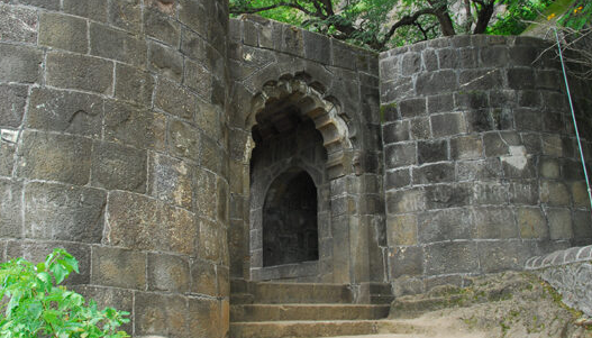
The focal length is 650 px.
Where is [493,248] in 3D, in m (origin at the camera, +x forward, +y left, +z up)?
(7.38, -2.20, -0.89)

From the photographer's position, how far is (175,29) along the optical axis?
5.28 meters

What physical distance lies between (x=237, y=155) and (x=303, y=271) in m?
3.12

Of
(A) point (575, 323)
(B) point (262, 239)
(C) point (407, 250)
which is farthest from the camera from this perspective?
(B) point (262, 239)

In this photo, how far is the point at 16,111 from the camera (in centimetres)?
426

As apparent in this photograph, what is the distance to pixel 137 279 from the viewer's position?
4434 millimetres

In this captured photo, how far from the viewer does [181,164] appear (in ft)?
16.4

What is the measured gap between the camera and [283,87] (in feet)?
25.3

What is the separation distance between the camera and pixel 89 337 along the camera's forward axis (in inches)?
139

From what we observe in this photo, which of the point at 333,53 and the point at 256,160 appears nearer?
the point at 333,53

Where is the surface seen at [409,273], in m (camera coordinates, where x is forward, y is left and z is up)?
(7.68, -1.32, -1.22)

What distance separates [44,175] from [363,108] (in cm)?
486

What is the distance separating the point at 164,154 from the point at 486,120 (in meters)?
4.39

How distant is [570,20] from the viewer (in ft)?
23.9

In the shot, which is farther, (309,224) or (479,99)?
(309,224)

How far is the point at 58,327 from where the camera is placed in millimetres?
3409

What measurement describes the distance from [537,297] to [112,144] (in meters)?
4.47

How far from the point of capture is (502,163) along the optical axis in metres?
7.61

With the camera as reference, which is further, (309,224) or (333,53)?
(309,224)

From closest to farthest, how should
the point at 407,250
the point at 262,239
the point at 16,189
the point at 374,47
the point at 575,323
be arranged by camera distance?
the point at 16,189, the point at 575,323, the point at 407,250, the point at 262,239, the point at 374,47

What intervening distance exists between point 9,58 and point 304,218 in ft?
24.1

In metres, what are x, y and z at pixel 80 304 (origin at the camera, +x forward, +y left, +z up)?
(3.66, 1.23, -0.77)

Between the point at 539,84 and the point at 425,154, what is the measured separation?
163 cm
